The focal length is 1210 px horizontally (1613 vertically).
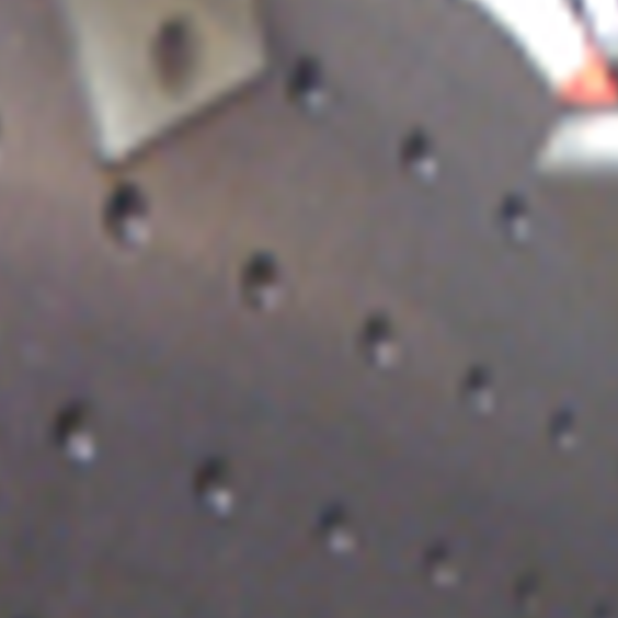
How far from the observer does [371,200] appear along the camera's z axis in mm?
193

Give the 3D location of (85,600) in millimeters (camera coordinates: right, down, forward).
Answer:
(-32, 31, 168)

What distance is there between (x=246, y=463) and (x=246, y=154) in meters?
0.035

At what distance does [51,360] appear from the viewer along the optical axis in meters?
0.163

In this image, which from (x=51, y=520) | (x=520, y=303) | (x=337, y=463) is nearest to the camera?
(x=51, y=520)

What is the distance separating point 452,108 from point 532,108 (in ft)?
0.064

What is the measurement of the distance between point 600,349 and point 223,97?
9.2 cm

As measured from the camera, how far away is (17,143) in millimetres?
157

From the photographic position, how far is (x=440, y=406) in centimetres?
20.5

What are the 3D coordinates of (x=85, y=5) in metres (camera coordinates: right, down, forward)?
(-0.030, -0.030, 0.158)

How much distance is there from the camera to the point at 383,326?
0.200 meters

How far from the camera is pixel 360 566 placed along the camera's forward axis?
197 mm

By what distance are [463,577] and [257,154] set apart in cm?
7.1

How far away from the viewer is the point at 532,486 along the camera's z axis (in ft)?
0.722

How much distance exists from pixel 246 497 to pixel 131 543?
0.020 meters

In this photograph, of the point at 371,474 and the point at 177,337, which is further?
the point at 371,474

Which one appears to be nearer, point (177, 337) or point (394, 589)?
point (177, 337)

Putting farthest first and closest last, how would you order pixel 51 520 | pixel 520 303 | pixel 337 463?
pixel 520 303
pixel 337 463
pixel 51 520

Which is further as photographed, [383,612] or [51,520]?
[383,612]

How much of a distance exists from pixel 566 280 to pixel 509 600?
0.046 meters

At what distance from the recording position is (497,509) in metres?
0.215

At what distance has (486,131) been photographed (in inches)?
8.14

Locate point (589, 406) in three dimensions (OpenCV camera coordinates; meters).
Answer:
(0.054, 0.014, 0.228)
